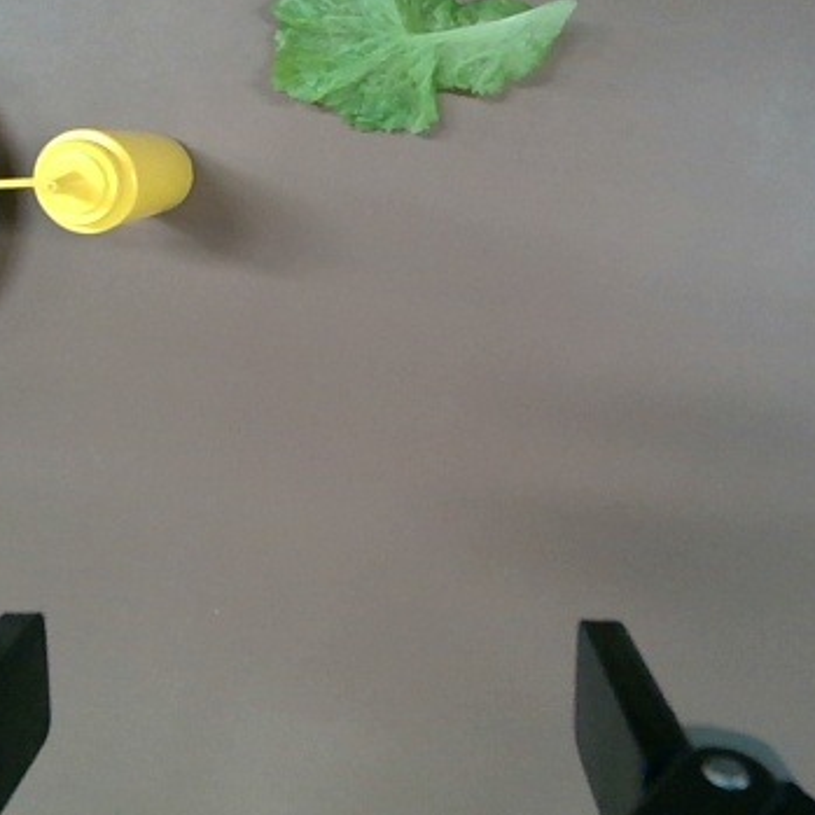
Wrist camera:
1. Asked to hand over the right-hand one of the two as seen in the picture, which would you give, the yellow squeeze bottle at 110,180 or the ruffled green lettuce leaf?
the ruffled green lettuce leaf
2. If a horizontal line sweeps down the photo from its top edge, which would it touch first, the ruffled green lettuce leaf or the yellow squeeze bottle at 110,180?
the ruffled green lettuce leaf
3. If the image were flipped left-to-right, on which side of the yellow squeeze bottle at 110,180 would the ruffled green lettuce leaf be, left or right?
left
